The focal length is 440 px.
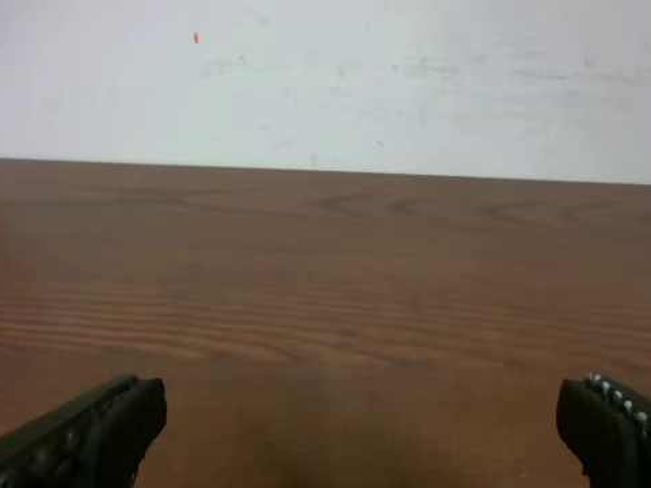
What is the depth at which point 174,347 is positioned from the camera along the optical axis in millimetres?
334

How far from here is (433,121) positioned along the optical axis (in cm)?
55.2

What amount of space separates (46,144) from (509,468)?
0.662 m

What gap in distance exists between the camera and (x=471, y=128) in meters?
0.552

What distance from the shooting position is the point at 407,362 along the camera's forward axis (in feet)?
1.041

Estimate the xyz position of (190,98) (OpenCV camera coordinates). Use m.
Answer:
(-0.168, -0.183, 0.568)

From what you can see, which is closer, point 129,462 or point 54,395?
point 129,462

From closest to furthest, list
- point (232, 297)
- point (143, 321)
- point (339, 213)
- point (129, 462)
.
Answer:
1. point (129, 462)
2. point (143, 321)
3. point (232, 297)
4. point (339, 213)

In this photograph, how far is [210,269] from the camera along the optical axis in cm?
41.9

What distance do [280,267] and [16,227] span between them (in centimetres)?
28.9

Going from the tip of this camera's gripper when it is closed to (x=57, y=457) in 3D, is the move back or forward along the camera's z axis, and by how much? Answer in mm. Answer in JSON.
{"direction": "back", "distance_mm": 29}

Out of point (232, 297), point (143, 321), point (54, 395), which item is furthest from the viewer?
point (232, 297)

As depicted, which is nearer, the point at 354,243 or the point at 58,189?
the point at 354,243

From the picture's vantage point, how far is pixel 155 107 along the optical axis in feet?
1.901

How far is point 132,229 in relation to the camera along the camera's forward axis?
480 millimetres

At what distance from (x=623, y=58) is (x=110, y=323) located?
1.998ft

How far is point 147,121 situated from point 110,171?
83mm

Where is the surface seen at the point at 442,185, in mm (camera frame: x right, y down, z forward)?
(155, -77, 568)

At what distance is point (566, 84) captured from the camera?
51.2 cm

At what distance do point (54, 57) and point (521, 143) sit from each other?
589mm

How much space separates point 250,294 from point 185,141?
304mm

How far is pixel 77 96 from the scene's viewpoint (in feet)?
1.911

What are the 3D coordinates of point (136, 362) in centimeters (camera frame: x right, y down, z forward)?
(-13.3, 8.4, 32.3)

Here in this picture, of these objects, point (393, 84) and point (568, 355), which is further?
point (393, 84)

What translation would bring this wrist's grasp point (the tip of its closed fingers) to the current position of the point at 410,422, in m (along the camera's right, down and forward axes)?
(0.046, 0.080, 0.181)

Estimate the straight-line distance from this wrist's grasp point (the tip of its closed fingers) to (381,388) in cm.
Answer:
21.6

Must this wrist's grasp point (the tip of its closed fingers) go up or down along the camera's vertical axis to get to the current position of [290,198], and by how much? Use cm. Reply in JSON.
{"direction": "up", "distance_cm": 8.8}
